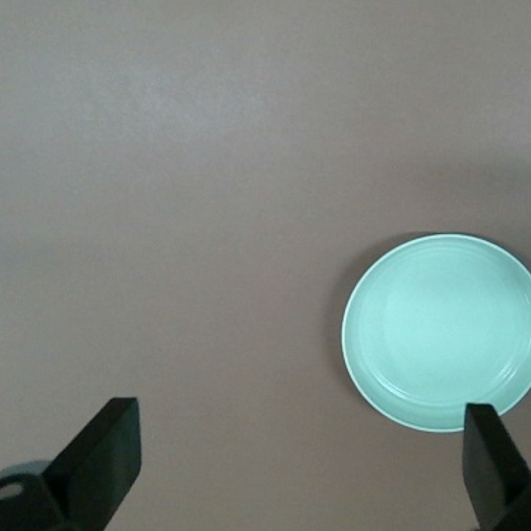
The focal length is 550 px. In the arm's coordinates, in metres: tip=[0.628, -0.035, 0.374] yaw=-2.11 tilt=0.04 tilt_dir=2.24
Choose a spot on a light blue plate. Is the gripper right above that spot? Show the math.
Light blue plate: at (445, 321)
Spot straight below the gripper: (333, 237)
Gap right in the image ≈ 0.110 m
Gap up in the image ≈ -0.086 m
Image right, in the arm's axes = (cos(yaw), sin(yaw)) = (cos(-2.11), sin(-2.11)) = (-0.513, -0.858)
Image up, in the arm's axes = (-sin(yaw), cos(yaw)) = (0.858, -0.513)
Move = gap right · image right + gap up · image up = 0.110 · (-0.513, -0.858) + (-0.086) · (0.858, -0.513) = (-0.130, -0.050) m
Goal = tip + move = (0.628, -0.035) + (-0.130, -0.050) = (0.498, -0.085) m
Distance to move = √((-0.130)² + (-0.050)²) = 0.139 m
Lined up (within 0.02 m)? 0.139 ≥ 0.02, so no
